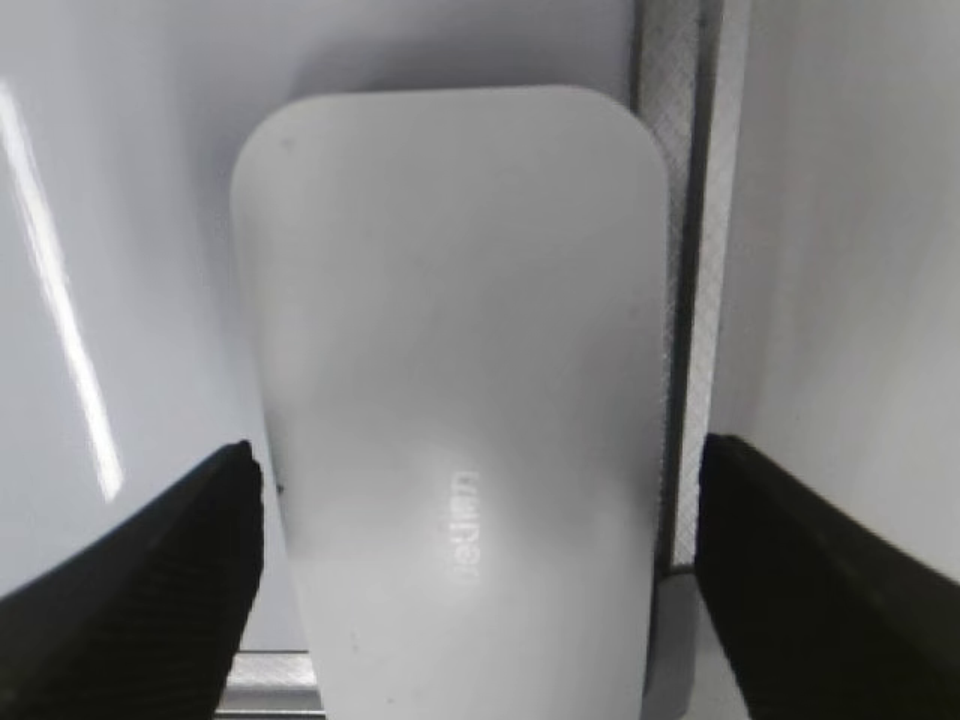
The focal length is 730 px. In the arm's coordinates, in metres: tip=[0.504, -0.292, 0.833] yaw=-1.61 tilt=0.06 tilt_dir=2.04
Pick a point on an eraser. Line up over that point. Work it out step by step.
Eraser: pixel (458, 405)
Going straight down, the gripper lands at: (476, 487)
Gap right in the picture ≈ -0.003 m
Gap up in the picture ≈ 0.015 m
Picture right, in the arm's axes = (cos(yaw), sin(yaw)) = (cos(-1.61), sin(-1.61)) = (-0.039, -0.999)
Picture up, in the arm's axes = (-sin(yaw), cos(yaw)) = (0.999, -0.039)
Move = gap right × picture right + gap up × picture up = -0.003 × (-0.039, -0.999) + 0.015 × (0.999, -0.039) = (0.015, 0.002) m
Target = tip + move = (0.504, -0.292) + (0.015, 0.002) = (0.519, -0.290) m
Distance to move = √(0.015² + 0.002²) = 0.015 m
Already lined up (within 0.02 m)? 0.015 < 0.02, so yes
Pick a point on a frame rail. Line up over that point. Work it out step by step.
Frame rail: pixel (689, 225)
Going straight down, the gripper lands at: (476, 487)
Gap right in the picture ≈ 0.038 m
Gap up in the picture ≈ 0.036 m
Picture right, in the arm's axes = (cos(yaw), sin(yaw)) = (cos(-1.61), sin(-1.61)) = (-0.039, -0.999)
Picture up, in the arm's axes = (-sin(yaw), cos(yaw)) = (0.999, -0.039)
Move = gap right × picture right + gap up × picture up = 0.038 × (-0.039, -0.999) + 0.036 × (0.999, -0.039) = (0.034, -0.039) m
Target = tip + move = (0.504, -0.292) + (0.034, -0.039) = (0.538, -0.331) m
Distance to move = √(0.034² + (-0.039)²) = 0.052 m
Already lined up (within 0.02 m)? 0.052 ≥ 0.02, so no
